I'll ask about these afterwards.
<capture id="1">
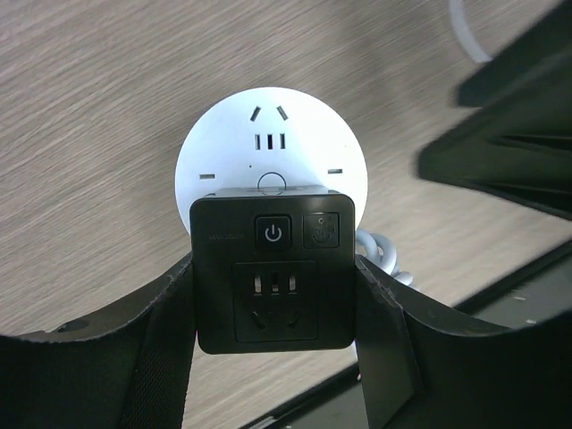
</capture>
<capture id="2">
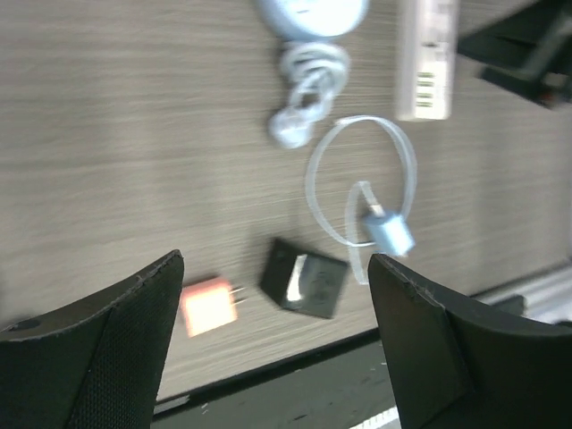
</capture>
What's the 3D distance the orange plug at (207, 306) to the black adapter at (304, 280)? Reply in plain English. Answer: Somewhere around 4 inches.
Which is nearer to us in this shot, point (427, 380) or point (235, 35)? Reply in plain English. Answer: point (427, 380)
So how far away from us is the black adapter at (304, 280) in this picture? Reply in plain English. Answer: Roughly 12 inches.
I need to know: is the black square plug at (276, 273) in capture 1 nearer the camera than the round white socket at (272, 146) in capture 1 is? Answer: yes
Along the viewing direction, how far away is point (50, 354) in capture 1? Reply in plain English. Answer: It's about 2 inches away.
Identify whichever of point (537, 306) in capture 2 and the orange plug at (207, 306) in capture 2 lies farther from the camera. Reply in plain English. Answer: Point (537, 306) in capture 2 is farther.
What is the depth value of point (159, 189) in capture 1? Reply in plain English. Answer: It's 10 inches away.
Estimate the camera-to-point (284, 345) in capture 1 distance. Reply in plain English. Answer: Point (284, 345) in capture 1 sits about 5 inches away.
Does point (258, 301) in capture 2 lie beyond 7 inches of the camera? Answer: yes
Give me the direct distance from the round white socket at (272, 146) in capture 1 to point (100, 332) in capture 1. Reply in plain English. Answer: Estimated: 5 inches.
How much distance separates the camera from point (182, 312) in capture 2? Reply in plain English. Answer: Point (182, 312) in capture 2 sits about 13 inches away.
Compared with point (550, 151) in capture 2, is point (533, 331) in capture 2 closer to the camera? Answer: yes
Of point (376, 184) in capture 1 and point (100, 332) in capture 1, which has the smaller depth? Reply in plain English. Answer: Point (100, 332) in capture 1 is in front.
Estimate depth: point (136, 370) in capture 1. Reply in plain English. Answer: It's roughly 3 inches from the lens.
